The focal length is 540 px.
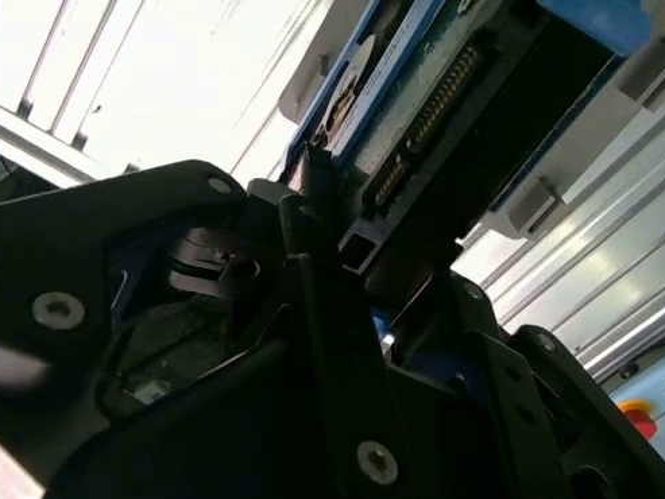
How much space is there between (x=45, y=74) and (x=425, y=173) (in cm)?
33.2

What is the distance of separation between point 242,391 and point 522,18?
0.266ft

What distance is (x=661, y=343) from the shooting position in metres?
0.47

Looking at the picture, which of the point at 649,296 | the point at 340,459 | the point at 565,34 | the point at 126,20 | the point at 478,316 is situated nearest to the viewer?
the point at 340,459

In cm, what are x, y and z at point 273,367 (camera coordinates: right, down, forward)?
(-0.9, 1.7, 8.0)

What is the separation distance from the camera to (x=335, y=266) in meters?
0.10

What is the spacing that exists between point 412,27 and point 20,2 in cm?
29.8

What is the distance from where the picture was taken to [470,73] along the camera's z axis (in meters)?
0.10

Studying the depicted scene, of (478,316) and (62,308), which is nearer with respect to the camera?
(62,308)

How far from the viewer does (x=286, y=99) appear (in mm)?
352

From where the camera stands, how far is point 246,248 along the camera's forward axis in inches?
4.31

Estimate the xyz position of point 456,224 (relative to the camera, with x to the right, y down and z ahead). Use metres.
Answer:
(0.027, -0.005, 0.115)

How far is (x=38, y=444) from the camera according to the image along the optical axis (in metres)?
0.06

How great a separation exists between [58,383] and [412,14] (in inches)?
5.03

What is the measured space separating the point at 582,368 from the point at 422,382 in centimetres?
4.7

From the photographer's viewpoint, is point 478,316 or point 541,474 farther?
point 478,316

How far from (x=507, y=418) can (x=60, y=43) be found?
1.182 ft

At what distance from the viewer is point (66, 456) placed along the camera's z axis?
0.06 meters

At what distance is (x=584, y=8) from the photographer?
0.297ft

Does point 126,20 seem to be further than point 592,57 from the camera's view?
Yes

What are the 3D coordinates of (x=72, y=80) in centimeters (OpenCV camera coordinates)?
(-17.4, -11.3, 34.9)

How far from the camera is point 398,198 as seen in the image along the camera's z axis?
4.51 inches

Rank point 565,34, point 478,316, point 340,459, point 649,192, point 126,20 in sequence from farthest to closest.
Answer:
point 649,192, point 126,20, point 478,316, point 565,34, point 340,459
